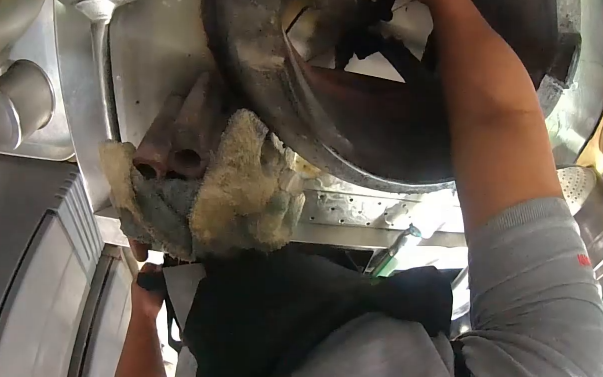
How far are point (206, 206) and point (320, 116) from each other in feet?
0.45

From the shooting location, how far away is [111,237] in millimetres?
448

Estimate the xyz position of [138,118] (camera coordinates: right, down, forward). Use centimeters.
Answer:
(-20.7, -8.8, 34.5)

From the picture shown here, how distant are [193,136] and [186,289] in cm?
33.8

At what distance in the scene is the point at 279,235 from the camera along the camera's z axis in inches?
12.38

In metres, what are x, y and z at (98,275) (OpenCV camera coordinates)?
(-1.007, 0.446, 1.249)

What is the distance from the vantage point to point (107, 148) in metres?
0.23

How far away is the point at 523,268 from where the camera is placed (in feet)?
0.52

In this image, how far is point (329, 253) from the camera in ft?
1.69

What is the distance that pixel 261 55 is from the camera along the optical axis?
23.0cm

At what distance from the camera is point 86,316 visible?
1.09 m

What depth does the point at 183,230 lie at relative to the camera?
0.832 feet

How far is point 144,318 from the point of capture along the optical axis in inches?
17.88

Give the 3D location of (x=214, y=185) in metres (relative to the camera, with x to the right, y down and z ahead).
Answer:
(-0.072, -0.002, 0.248)
